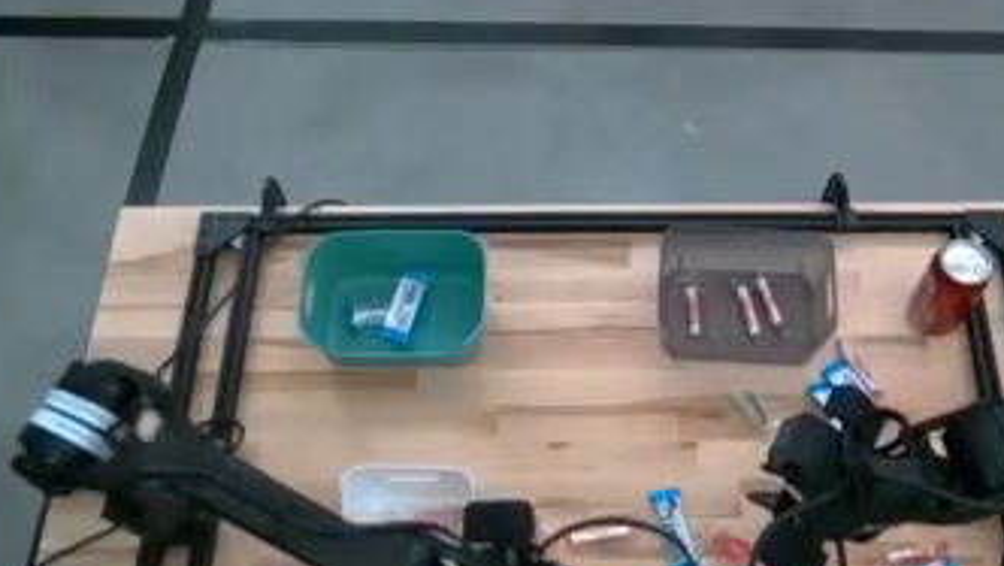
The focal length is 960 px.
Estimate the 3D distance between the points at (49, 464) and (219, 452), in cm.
11.5
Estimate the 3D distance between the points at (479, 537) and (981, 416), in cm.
44.3
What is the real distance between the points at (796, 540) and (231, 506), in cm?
44.6
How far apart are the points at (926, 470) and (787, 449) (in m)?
0.114
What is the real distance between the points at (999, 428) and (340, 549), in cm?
49.0
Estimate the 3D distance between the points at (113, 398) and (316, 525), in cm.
16.7
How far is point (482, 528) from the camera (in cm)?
88.5
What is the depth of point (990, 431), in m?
0.709
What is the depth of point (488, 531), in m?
0.882
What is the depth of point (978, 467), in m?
0.712
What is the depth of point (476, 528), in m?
0.888
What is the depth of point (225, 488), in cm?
66.2
